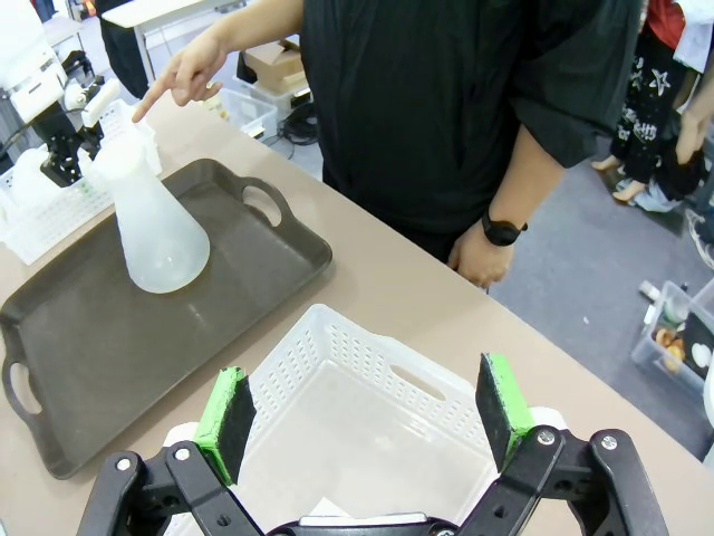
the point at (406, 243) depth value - 48.4 centimetres
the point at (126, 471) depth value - 7.6 centimetres
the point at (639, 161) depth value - 170.4 centimetres
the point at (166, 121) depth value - 68.0 centimetres
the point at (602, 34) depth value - 29.1 centimetres
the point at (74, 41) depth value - 332.5 centimetres
